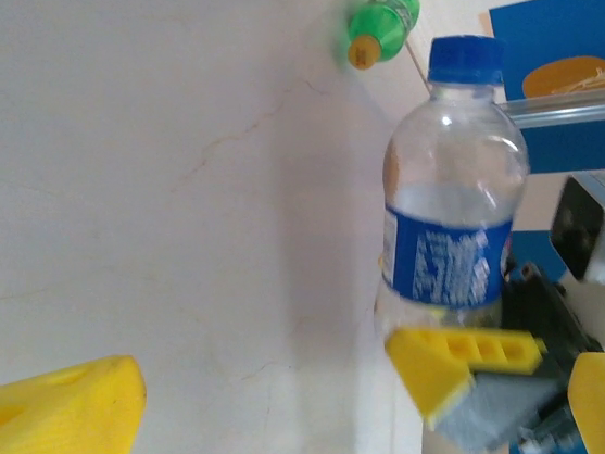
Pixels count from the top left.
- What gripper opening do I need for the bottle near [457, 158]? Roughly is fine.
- 6 cm
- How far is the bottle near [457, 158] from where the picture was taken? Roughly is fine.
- 17 cm
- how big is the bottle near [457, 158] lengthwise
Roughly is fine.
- 12 cm
